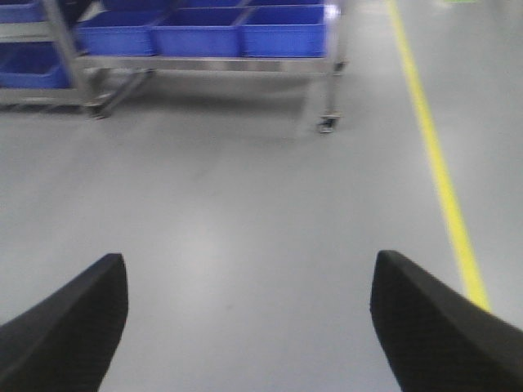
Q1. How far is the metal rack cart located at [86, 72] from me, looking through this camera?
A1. 2.354 m, roughly.

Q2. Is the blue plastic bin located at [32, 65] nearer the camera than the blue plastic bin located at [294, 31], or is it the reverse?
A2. The blue plastic bin located at [294, 31], I think.

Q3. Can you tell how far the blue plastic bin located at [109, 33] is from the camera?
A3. Its depth is about 2.158 m.

